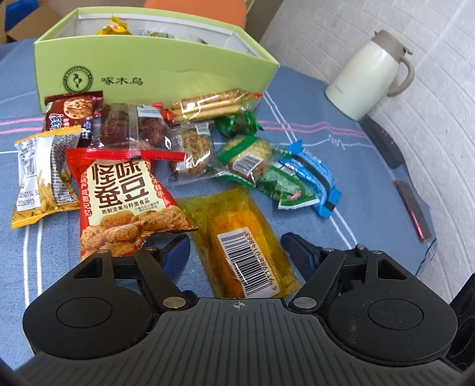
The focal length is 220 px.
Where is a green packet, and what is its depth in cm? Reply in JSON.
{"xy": [243, 123], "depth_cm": 23.9}
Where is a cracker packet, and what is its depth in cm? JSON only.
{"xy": [245, 260], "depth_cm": 14.1}
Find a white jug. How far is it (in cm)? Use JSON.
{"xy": [367, 77], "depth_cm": 43.4}
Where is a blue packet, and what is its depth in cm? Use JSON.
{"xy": [307, 166], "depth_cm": 25.4}
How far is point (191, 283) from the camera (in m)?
0.151
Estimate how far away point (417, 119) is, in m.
0.431
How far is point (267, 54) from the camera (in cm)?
25.3
